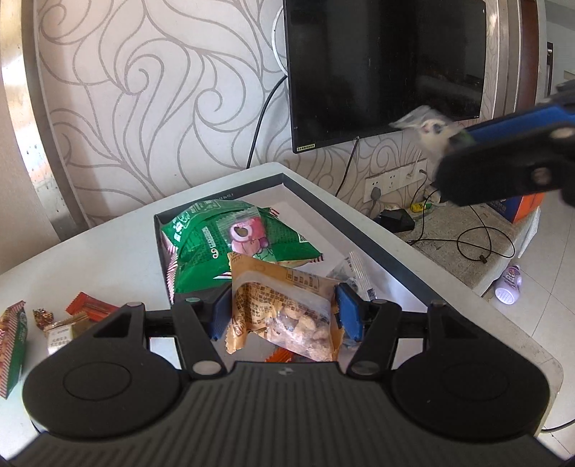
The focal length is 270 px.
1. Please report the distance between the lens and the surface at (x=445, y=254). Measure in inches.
roughly 29.8 in
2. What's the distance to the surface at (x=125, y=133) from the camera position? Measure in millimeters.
roughly 408 mm
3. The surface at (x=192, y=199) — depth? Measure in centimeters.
roughly 38.9 cm
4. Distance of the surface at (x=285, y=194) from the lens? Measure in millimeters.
roughly 356 mm
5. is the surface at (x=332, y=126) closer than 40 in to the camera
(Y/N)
Y
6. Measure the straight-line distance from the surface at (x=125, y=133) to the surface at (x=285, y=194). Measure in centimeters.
roughly 32.7 cm
